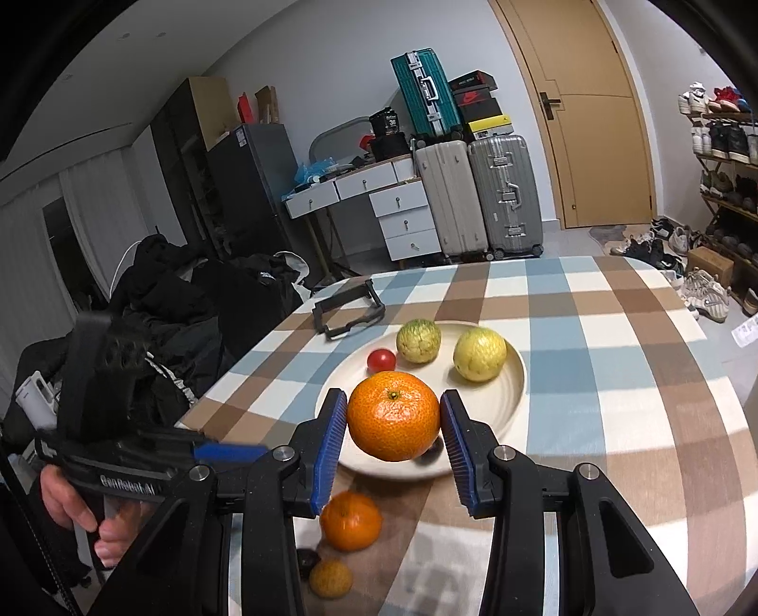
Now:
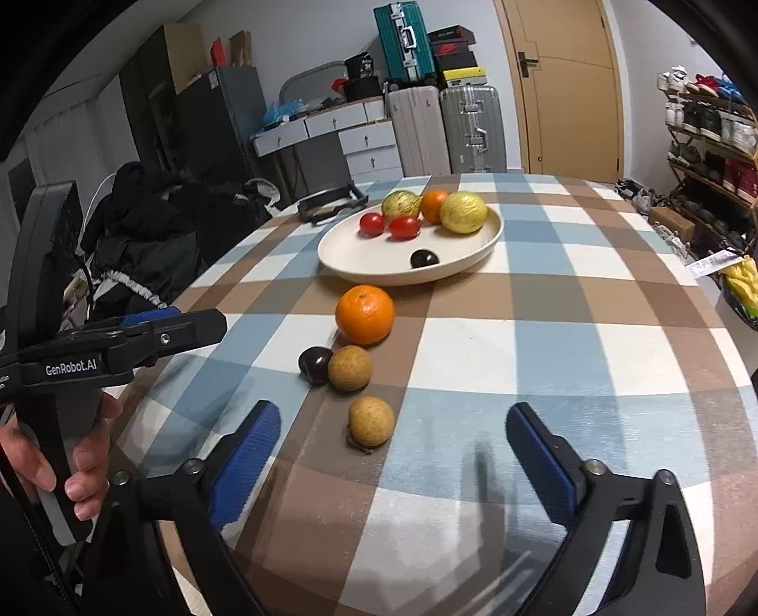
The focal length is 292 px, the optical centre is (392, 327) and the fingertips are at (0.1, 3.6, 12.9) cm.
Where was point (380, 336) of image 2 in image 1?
[366, 545]
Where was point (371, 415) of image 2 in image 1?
out of view
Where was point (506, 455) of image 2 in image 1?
out of view
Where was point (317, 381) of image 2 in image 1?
[302, 574]
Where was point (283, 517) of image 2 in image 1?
out of view
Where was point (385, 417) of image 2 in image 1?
out of view
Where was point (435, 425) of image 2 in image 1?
out of view
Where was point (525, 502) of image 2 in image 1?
out of view
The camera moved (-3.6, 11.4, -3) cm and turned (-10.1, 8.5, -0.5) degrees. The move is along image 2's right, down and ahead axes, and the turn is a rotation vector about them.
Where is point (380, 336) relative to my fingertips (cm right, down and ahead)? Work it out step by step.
In image 1: (366, 545)
Lens distortion: too large to triangulate
Estimated depth ≈ 20.8 cm
Right of the camera = (x - centre x) × depth / focal length = (380 - 392) × 20.8 / 292 = -0.9 cm
Down from the camera = (y - centre y) × depth / focal length = (336 - 327) × 20.8 / 292 = 0.6 cm
Offset = (right, down, depth) - fingertips = (-0.9, 0.6, 20.8) - (0.1, 3.6, 12.9) = (-1.0, -3.0, 7.9) cm
Between the fingers? no
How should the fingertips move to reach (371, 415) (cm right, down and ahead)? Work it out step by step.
In image 1: out of view, so can't triangulate
Estimated depth ≈ 14.4 cm
Right of the camera ≈ -1.1 cm
Down from the camera ≈ 4.5 cm
Offset = (right, down, depth) - fingertips = (-1.1, 4.5, 14.4) - (0.1, 3.6, 12.9) = (-1.2, 0.9, 1.5) cm
Between the fingers? maybe
